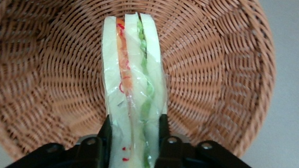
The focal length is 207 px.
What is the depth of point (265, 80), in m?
0.21
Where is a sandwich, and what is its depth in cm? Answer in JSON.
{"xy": [133, 85], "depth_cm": 15.1}
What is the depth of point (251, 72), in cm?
21.9
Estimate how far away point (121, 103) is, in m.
0.15
